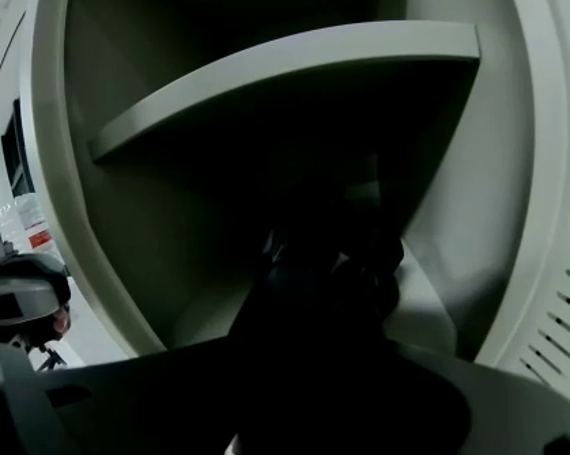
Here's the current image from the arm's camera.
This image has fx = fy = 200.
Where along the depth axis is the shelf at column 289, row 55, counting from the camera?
8.6 cm.
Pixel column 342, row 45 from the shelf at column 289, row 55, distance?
2.6 cm.
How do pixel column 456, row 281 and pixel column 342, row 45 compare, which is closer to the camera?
Pixel column 342, row 45.
